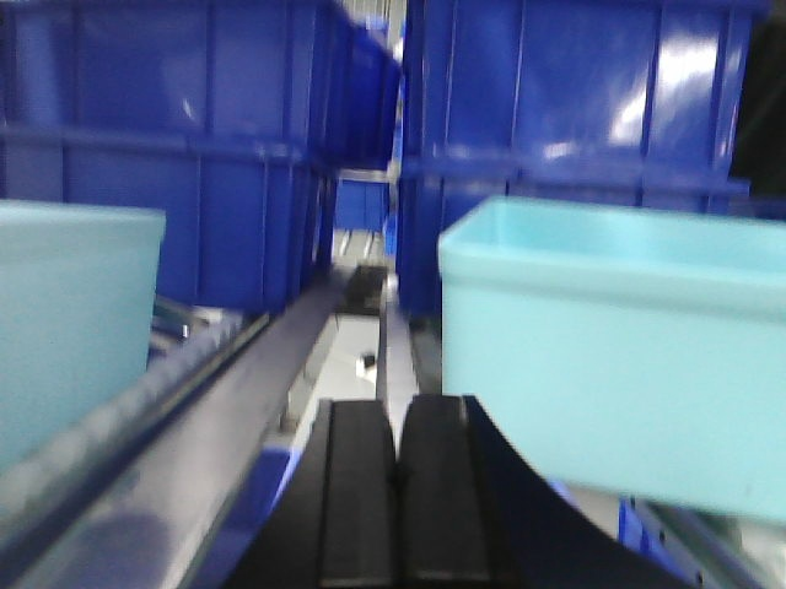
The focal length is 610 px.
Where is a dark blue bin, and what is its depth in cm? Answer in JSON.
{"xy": [623, 82], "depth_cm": 57.8}
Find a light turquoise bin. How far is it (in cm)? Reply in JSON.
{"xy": [77, 264], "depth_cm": 32.8}
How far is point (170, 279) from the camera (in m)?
0.607
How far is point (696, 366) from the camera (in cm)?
26.1
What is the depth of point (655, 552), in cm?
30.1
